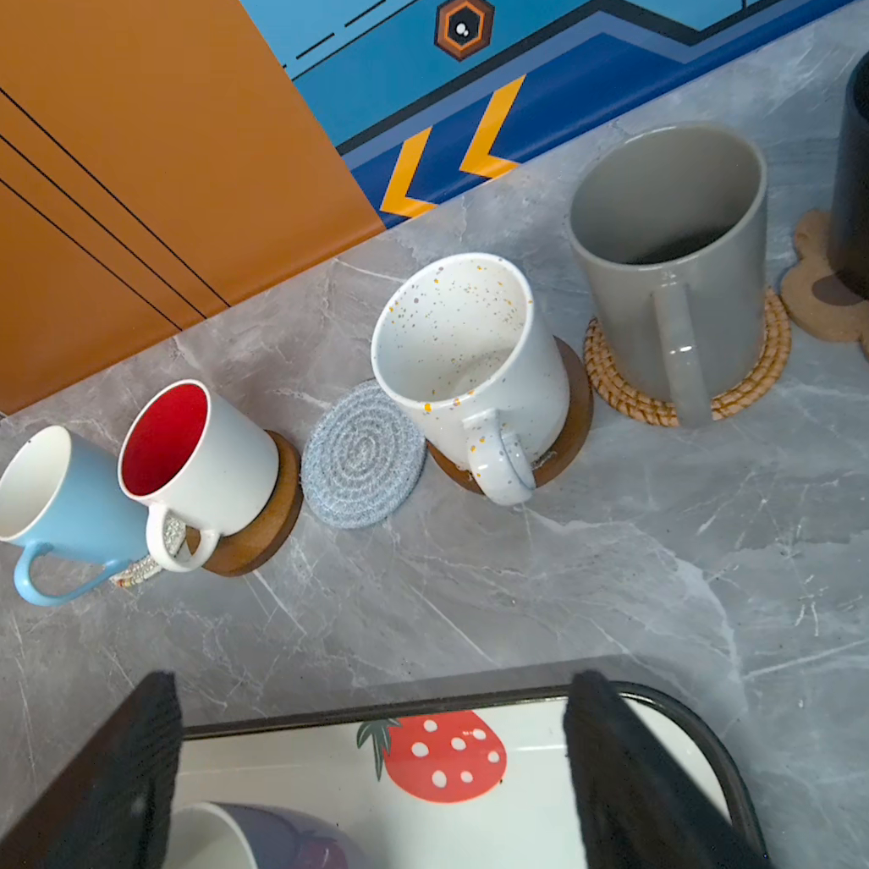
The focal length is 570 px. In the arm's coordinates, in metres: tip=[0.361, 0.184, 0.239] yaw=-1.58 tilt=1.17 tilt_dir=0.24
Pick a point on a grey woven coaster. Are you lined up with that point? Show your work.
Grey woven coaster: at (362, 456)
Going straight down, the gripper lands at: (632, 775)
Offset right in the image: about -0.137 m
Offset up in the image: about 0.184 m
Image right, in the arm's axes = (cos(yaw), sin(yaw)) = (cos(-1.58), sin(-1.58)) = (-0.009, -1.000)
Image up, in the arm's axes = (-sin(yaw), cos(yaw)) = (1.000, -0.009)
Move = offset right * image right + offset up * image up = -0.137 * (-0.009, -1.000) + 0.184 * (1.000, -0.009) = (0.185, 0.135) m
Goal = tip + move = (0.361, 0.184) + (0.185, 0.135) = (0.546, 0.319) m
Distance to move = sqrt(0.185^2 + 0.135^2) = 0.229 m
Lined up (within 0.02 m)? 0.229 >= 0.02, so no
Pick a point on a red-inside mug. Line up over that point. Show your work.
Red-inside mug: at (201, 456)
Going straight down, the gripper lands at: (632, 775)
Offset right in the image: about -0.207 m
Offset up in the image: about 0.164 m
Image right, in the arm's axes = (cos(yaw), sin(yaw)) = (cos(-1.58), sin(-1.58)) = (-0.009, -1.000)
Image up, in the arm's axes = (-sin(yaw), cos(yaw)) = (1.000, -0.009)
Move = offset right * image right + offset up * image up = -0.207 * (-0.009, -1.000) + 0.164 * (1.000, -0.009) = (0.166, 0.206) m
Goal = tip + move = (0.361, 0.184) + (0.166, 0.206) = (0.527, 0.390) m
Distance to move = sqrt(0.166^2 + 0.206^2) = 0.265 m
Lined up already (within 0.02 m)? 0.265 >= 0.02, so no
